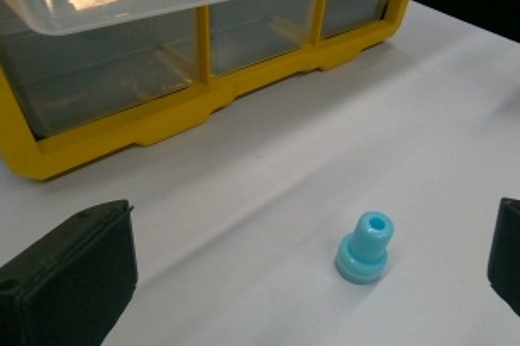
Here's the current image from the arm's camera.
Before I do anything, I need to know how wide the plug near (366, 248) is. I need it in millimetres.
27
